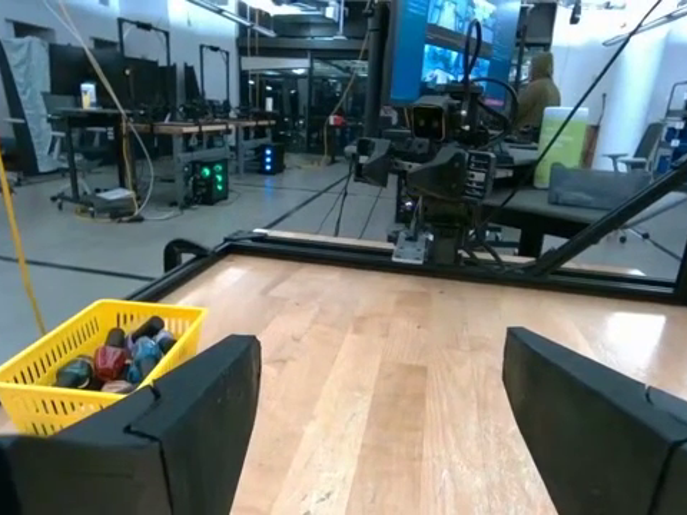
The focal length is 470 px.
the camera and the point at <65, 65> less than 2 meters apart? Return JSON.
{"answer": false}

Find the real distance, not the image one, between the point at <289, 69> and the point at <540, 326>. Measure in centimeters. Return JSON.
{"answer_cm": 545.3}

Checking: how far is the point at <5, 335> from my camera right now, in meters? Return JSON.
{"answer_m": 2.094}

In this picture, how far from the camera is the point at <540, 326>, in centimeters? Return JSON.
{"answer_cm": 58.9}

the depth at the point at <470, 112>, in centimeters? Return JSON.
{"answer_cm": 59.7}

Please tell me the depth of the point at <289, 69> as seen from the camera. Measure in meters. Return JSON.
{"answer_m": 5.453}

